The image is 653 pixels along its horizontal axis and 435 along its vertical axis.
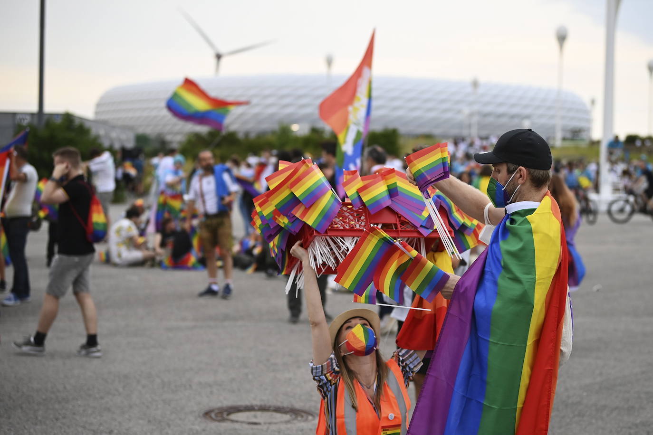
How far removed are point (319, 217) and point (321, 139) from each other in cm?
4935

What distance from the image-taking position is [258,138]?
61.3 metres

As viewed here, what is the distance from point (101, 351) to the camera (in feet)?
24.4

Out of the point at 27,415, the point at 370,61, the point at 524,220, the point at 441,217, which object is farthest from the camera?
the point at 370,61

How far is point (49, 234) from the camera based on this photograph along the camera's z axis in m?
13.0

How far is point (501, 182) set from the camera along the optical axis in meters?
3.23

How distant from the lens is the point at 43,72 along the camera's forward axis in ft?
62.6

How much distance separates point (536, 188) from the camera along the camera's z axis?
3193mm

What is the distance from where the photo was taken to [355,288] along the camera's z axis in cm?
314

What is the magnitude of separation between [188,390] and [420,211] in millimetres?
3512

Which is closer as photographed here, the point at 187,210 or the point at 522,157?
the point at 522,157

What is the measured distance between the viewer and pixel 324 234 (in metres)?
3.23

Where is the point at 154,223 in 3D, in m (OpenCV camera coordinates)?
(-3.60, 0.13, 16.16)

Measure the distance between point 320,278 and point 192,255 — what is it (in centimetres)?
612

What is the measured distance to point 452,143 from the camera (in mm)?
66625

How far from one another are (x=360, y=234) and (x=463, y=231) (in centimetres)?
100

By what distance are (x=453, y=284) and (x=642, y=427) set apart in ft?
9.77

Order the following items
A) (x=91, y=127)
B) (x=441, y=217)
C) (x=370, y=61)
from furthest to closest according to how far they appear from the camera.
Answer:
1. (x=91, y=127)
2. (x=370, y=61)
3. (x=441, y=217)

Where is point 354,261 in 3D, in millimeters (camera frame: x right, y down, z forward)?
(112, 178, 3121)

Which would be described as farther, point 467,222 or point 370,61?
point 370,61

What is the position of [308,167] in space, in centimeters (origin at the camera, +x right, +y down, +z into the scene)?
(-8, -21, 327)

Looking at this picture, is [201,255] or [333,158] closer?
[333,158]

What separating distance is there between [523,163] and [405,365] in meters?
1.25
